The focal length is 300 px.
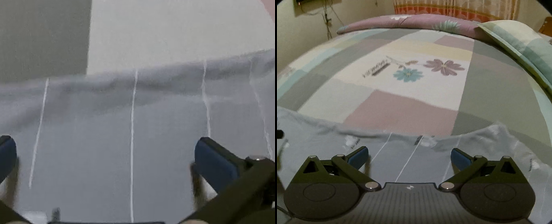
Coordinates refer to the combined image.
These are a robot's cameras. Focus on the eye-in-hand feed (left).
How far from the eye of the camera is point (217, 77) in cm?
20.4

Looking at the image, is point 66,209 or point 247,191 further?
point 66,209

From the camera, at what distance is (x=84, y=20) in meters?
0.23

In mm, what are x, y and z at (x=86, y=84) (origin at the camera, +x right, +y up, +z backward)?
(-32, 17, -187)

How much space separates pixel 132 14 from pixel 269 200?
185 mm

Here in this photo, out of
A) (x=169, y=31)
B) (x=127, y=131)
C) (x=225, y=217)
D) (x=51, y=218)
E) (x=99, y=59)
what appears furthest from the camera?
(x=169, y=31)

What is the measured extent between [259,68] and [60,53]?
0.15 m

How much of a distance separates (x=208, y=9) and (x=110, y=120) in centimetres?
14.6

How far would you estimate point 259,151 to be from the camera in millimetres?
177

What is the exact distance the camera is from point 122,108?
182mm

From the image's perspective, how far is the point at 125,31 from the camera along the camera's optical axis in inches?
8.80

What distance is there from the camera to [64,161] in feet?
0.52

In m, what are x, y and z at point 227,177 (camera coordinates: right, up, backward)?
(0.035, -0.026, -0.112)

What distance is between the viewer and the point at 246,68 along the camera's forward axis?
0.699 ft

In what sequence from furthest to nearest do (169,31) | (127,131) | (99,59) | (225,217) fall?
1. (169,31)
2. (99,59)
3. (127,131)
4. (225,217)

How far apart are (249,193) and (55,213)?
0.10 meters

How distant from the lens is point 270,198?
9.5 centimetres

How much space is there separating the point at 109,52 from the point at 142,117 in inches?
2.29

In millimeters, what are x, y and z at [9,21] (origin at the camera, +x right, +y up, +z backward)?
(-102, 71, -215)

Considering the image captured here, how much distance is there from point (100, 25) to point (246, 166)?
16.2 cm

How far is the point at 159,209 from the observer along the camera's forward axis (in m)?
0.15

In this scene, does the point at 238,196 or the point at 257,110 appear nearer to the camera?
the point at 238,196

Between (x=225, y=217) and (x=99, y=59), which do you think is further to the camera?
(x=99, y=59)
